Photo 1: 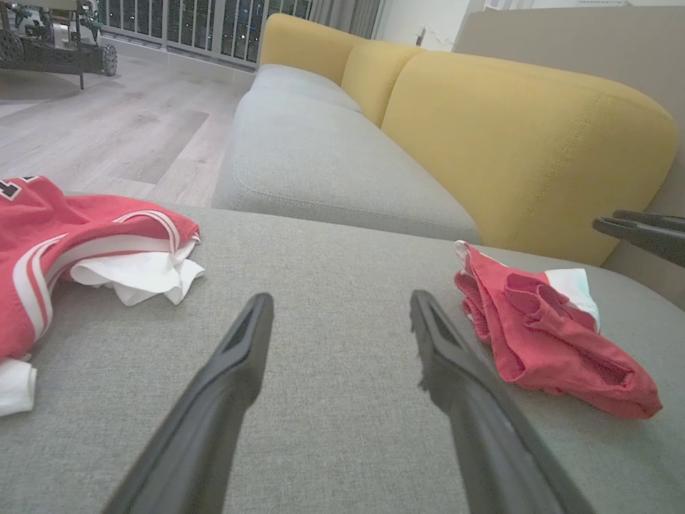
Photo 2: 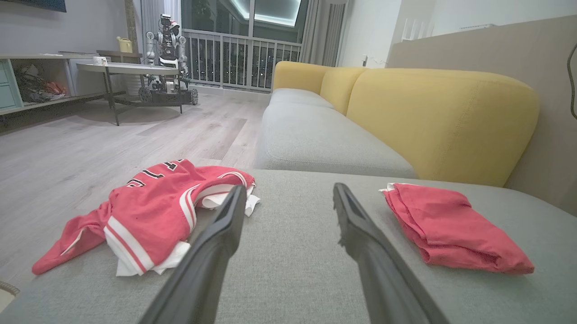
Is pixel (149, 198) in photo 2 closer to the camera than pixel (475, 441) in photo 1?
no

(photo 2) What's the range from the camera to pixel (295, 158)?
72.2 centimeters

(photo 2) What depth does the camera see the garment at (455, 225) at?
32.2 centimeters

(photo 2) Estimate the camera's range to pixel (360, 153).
79.0 centimeters

